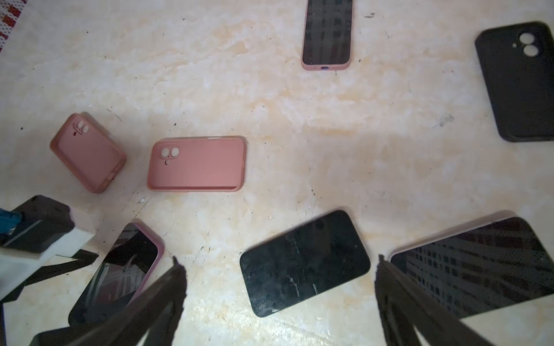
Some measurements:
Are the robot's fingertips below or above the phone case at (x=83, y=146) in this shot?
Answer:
below
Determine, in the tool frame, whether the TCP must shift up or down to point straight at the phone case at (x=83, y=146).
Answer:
down
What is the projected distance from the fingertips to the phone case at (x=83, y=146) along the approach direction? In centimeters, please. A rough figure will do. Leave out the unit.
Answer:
26
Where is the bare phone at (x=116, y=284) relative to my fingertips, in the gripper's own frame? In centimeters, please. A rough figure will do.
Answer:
left 22 / down 16 / forward 11
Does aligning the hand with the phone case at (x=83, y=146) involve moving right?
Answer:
nope
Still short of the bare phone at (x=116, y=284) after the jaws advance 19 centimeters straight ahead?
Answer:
nope
